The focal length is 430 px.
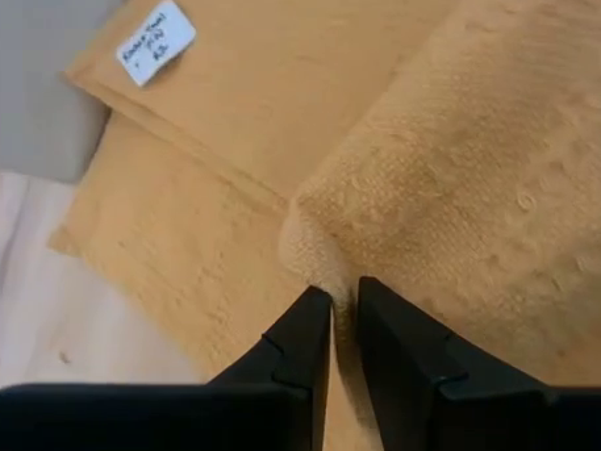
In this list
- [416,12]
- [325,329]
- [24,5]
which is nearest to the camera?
[325,329]

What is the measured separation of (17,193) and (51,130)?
5.75 inches

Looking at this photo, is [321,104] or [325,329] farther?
[321,104]

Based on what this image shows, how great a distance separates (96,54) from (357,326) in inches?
10.60

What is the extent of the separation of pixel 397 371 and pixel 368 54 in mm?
162

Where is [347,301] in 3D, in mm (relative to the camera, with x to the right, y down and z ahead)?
(11, 18, 101)

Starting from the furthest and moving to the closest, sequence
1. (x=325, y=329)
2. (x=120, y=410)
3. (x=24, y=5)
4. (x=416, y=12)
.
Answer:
(x=24, y=5), (x=416, y=12), (x=325, y=329), (x=120, y=410)

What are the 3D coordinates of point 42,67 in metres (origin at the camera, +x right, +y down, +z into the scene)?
(-0.162, -0.099, 0.265)

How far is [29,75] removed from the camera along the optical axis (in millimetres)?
261

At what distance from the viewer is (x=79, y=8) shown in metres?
0.265

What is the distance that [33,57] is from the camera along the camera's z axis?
0.258 m

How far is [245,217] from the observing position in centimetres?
22.4

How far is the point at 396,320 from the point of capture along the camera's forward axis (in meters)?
0.081

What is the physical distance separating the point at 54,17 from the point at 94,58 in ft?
0.101

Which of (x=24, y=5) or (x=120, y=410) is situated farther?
(x=24, y=5)

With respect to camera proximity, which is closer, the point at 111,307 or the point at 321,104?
the point at 321,104

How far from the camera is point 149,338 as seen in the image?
25.7cm

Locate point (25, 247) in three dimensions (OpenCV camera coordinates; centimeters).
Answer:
(-24.2, 2.0, 37.1)

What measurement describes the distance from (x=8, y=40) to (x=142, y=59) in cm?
7.4

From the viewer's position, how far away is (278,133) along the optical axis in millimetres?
220

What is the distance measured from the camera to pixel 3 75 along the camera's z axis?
0.819ft

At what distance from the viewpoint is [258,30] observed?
234 millimetres
